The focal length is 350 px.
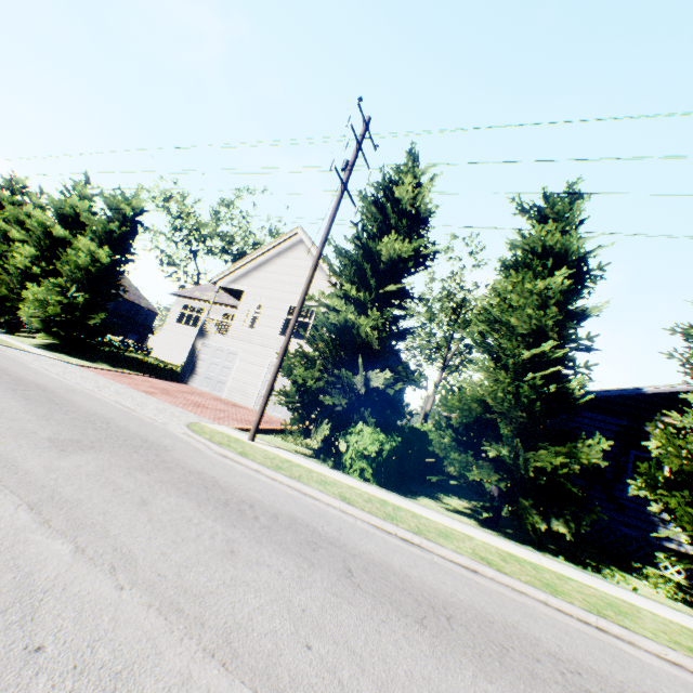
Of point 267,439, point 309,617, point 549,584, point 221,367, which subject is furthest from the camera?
point 221,367

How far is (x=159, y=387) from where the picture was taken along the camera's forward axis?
1727 centimetres

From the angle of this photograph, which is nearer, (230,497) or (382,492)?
(230,497)

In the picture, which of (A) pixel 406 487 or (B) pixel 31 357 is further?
(B) pixel 31 357

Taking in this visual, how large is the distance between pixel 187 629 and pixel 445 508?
373 inches

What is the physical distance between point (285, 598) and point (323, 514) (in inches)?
112

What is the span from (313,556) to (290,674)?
186cm

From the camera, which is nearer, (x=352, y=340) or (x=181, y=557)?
(x=181, y=557)

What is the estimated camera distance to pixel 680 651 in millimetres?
4469

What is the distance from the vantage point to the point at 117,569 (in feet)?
8.51

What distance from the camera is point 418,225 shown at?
1305 cm

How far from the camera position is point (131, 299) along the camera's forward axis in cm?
5394

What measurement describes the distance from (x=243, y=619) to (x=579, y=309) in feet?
35.5

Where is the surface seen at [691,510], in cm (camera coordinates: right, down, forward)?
(749, 356, 753)

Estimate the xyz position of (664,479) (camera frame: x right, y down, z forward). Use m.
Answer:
(7.90, 3.30, 8.61)

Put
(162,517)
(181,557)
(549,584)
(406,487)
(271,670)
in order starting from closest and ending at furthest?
(271,670) → (181,557) → (162,517) → (549,584) → (406,487)

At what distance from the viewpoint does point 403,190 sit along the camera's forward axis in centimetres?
1266

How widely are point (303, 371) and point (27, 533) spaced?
878 centimetres

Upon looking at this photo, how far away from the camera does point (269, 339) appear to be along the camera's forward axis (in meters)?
20.2

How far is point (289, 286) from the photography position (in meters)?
20.8

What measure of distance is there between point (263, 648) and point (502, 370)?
364 inches

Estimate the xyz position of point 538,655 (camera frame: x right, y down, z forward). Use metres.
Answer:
(1.88, 3.02, 3.38)

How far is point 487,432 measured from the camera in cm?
1048
